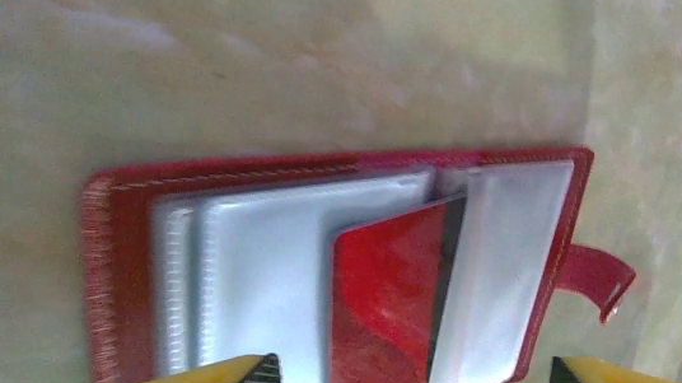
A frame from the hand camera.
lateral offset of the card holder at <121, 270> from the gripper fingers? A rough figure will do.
6 centimeters left
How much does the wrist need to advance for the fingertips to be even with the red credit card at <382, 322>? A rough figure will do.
3 centimeters
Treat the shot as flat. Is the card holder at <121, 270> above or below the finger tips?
above
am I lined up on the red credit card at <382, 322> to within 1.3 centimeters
no
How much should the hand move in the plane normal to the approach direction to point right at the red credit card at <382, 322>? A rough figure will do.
1 centimeter left, 3 centimeters down
